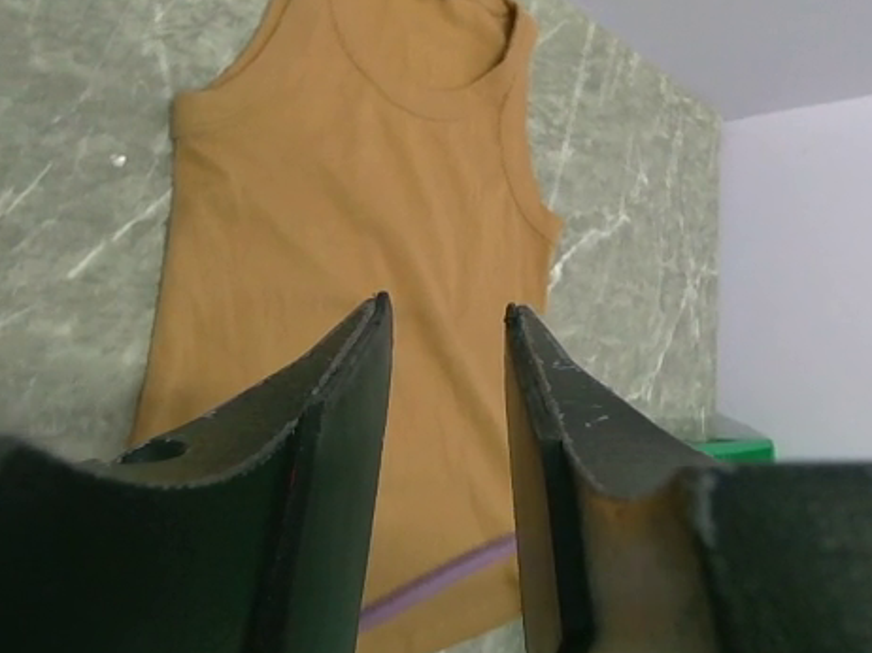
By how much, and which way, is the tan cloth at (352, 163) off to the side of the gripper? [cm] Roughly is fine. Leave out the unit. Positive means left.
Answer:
+8
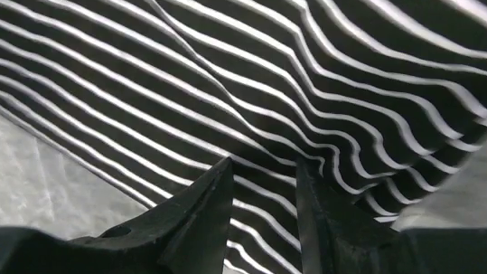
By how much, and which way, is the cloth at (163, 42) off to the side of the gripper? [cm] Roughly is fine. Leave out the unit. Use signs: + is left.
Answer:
+4
